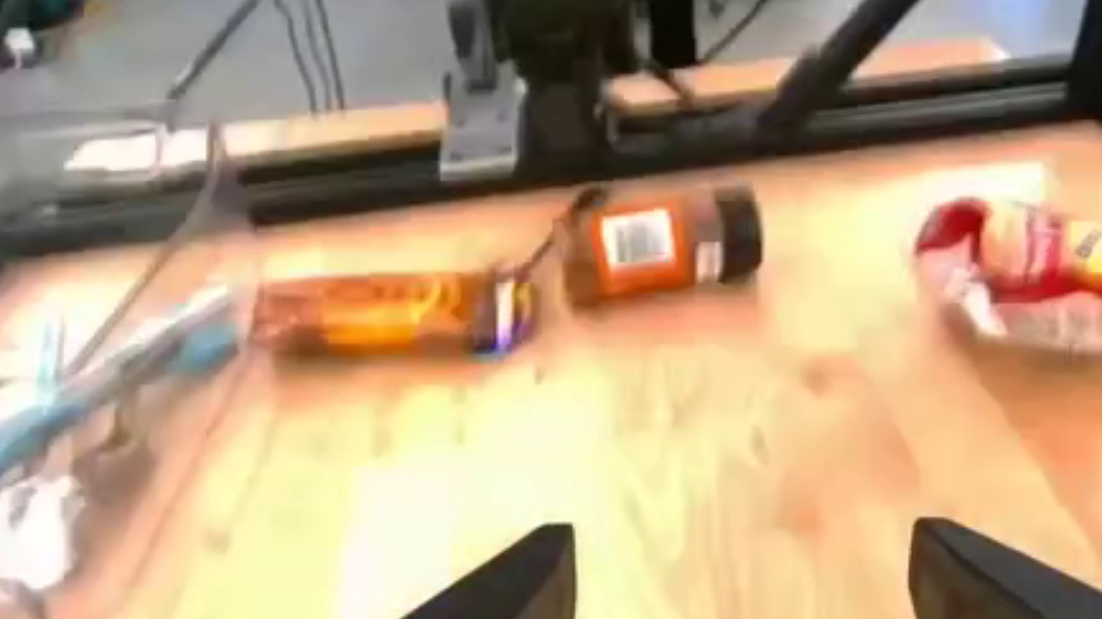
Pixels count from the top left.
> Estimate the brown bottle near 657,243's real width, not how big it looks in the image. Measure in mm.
Around 46 mm.
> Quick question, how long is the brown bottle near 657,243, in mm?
Around 99 mm.
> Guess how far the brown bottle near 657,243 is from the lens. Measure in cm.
Around 41.4 cm.
